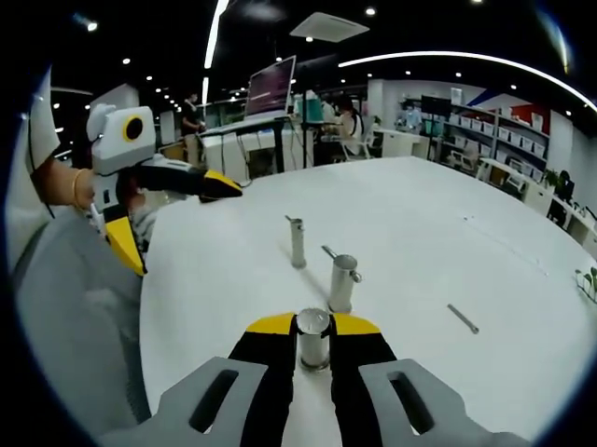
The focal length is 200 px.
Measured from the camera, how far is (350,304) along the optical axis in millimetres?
177

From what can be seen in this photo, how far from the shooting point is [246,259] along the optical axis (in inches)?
10.08

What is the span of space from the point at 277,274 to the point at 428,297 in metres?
0.183

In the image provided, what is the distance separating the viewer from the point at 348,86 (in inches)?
192.99

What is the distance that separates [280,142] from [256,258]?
721 millimetres

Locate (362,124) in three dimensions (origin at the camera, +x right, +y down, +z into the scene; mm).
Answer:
(657, -1249, 2100)

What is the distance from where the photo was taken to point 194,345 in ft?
0.461

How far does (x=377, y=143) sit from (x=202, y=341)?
13.160 ft

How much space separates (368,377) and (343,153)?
250.2cm

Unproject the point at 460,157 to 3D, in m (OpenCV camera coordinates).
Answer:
(3.465, -1.584, 3.305)

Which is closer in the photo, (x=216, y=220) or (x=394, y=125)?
(x=216, y=220)

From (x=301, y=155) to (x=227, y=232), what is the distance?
1.936 metres

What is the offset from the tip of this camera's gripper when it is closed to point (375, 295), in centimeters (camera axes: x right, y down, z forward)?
(7.0, 1.3, 7.4)

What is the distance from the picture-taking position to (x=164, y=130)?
12.288 feet

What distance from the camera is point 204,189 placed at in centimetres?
19.3

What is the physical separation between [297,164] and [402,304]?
2.096m

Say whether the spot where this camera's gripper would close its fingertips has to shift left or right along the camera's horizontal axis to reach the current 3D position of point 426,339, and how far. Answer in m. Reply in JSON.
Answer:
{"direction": "right", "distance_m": 0.111}

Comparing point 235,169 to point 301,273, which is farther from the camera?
point 235,169

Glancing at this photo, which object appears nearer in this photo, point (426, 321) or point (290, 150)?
point (426, 321)

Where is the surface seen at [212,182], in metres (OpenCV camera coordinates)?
(-0.104, -0.048, 0.193)

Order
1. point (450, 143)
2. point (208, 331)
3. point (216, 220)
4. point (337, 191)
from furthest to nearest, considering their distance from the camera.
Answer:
point (450, 143) > point (337, 191) > point (216, 220) > point (208, 331)

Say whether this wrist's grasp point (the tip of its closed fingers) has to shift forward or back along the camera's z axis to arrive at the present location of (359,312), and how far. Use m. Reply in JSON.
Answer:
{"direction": "forward", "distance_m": 0.056}

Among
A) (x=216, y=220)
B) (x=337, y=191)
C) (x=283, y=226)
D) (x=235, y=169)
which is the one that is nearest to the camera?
(x=283, y=226)

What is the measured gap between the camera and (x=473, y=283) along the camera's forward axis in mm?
191

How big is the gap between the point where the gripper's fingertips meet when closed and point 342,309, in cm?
5.9

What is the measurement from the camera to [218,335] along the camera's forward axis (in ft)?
0.509

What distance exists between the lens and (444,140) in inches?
147.40
